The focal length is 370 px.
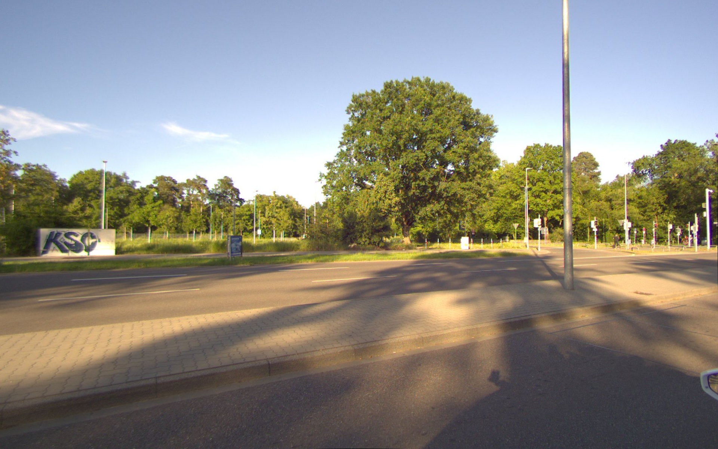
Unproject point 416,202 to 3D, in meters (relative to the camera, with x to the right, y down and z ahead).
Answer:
(6.81, -2.92, 45.72)

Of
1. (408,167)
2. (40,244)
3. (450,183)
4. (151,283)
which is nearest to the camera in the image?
(151,283)

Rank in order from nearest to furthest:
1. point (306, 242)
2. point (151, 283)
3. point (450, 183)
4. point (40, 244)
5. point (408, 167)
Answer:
point (151, 283)
point (40, 244)
point (306, 242)
point (450, 183)
point (408, 167)

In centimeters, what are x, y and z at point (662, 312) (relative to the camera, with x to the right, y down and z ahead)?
(541, 148, 663)

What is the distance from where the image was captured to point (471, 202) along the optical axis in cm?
4734

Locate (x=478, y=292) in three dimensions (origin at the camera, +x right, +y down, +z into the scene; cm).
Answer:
(238, 127, 750)

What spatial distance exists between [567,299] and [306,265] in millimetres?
9483

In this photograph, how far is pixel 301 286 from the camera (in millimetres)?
9015

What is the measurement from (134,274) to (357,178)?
4075 centimetres

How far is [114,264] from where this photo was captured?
14.0 metres

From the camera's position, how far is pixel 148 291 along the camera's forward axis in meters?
8.07

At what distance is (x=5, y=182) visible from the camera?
19339 millimetres

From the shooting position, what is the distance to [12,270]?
12.0m

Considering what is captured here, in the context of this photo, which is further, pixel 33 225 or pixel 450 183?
pixel 450 183

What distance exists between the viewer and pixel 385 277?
1075 cm

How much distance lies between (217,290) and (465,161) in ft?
126

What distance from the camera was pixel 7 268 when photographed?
491 inches

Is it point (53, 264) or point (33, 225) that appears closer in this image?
point (53, 264)

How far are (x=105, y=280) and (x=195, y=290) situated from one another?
11.0 feet

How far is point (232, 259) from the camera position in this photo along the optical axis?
1622cm

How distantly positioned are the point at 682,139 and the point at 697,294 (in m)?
95.5

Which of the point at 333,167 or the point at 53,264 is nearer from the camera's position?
the point at 53,264

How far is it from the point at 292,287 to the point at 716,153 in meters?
74.7
